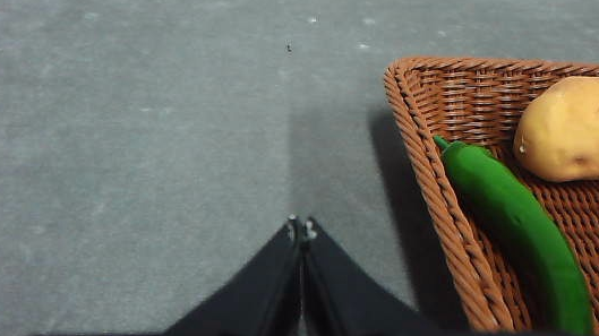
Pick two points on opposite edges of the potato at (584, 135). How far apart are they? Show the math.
True size ≈ 6.3 cm
Edge pixels: (584, 77), (584, 179)
Size in the image = 179 - 77 = 102 px
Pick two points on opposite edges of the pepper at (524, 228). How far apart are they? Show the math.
True size ≈ 2.9 cm
Edge pixels: (499, 245), (548, 213)
Size in the image = sqrt((548 - 499)^2 + (245 - 213)^2) = 59 px
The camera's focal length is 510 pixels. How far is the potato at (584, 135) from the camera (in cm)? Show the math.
Depth = focal length * true size / size in the image = 510 * 6.3 / 102 = 31.5 cm
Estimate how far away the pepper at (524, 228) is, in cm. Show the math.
Depth = focal length * true size / size in the image = 510 * 2.9 / 59 = 25.1 cm
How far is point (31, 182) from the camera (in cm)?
31.7
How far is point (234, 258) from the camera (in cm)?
27.6
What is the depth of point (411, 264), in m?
0.280
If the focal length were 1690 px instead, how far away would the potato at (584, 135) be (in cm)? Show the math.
Depth = focal length * true size / size in the image = 1690 * 6.3 / 102 = 104.4 cm
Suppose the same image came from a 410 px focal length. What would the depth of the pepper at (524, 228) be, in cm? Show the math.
Depth = focal length * true size / size in the image = 410 * 2.9 / 59 = 20.2 cm
